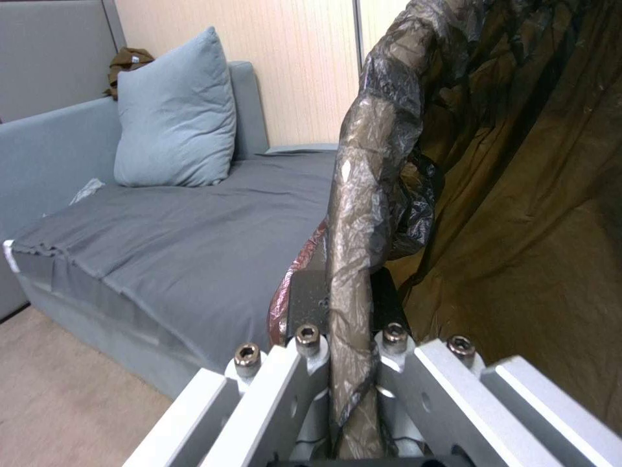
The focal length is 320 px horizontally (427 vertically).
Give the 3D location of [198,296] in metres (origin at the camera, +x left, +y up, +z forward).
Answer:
(0.185, -0.073, 0.525)

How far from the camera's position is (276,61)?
110.8cm

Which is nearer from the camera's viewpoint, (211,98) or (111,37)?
(211,98)

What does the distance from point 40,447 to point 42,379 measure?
231 millimetres

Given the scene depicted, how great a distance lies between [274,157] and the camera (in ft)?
3.541

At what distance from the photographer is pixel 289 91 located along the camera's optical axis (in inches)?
44.27

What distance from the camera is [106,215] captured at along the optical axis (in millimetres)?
950

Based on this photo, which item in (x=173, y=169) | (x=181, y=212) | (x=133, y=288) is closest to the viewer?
(x=133, y=288)

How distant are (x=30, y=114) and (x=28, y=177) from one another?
0.795 feet

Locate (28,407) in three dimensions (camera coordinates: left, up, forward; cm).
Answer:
(70.0, -31.6, 78.0)

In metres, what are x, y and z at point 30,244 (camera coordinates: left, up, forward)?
(0.796, -0.012, 0.892)

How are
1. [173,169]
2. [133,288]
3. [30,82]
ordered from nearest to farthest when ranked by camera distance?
[133,288] → [173,169] → [30,82]

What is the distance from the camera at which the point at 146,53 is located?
142.0 cm

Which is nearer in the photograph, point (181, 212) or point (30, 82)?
point (181, 212)

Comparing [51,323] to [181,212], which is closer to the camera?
[181,212]

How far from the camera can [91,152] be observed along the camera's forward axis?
127.5 centimetres

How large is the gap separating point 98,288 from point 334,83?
2.606 ft

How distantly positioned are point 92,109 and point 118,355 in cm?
90.0

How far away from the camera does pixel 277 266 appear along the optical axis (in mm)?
549

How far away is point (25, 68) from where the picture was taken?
3.983 ft

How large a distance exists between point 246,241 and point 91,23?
4.331 ft

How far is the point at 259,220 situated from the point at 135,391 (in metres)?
0.448

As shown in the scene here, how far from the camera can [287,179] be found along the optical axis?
0.898 meters
